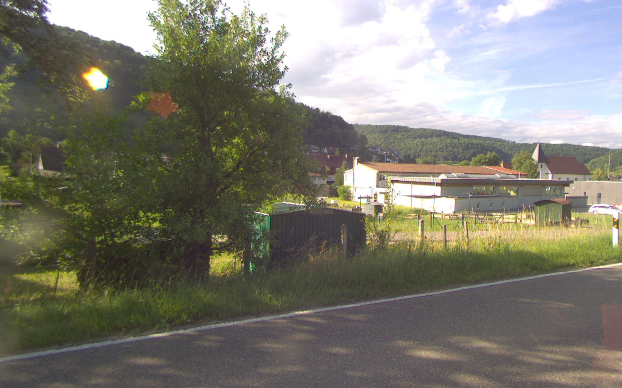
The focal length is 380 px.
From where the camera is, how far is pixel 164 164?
7184 millimetres

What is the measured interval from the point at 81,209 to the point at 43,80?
2980 millimetres

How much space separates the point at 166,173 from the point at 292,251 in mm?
2532

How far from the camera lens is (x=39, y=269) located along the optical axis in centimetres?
1182

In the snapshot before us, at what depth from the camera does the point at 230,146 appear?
8123 mm

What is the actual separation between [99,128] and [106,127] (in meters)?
0.68

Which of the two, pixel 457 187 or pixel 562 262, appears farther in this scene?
pixel 457 187

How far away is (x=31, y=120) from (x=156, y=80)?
1718mm

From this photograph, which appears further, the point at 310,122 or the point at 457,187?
the point at 457,187

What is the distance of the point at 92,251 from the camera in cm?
711

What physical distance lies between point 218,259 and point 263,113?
692cm

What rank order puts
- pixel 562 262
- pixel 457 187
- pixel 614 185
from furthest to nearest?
pixel 614 185, pixel 457 187, pixel 562 262

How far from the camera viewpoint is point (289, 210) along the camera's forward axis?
8.67 m

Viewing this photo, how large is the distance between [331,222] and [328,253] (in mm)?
1732

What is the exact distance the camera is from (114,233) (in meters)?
6.72

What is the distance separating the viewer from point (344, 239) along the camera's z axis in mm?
9282

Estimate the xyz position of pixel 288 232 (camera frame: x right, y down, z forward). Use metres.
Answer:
(-0.49, 0.86, 8.74)

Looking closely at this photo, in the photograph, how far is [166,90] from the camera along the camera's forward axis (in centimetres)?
634

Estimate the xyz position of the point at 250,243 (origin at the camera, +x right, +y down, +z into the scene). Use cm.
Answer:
(-113, 89, 732)

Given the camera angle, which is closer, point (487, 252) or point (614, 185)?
point (487, 252)

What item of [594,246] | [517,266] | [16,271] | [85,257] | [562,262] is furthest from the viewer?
[16,271]

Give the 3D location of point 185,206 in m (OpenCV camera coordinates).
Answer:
(-2.11, 0.20, 6.62)

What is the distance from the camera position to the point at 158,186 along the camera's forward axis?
623 cm
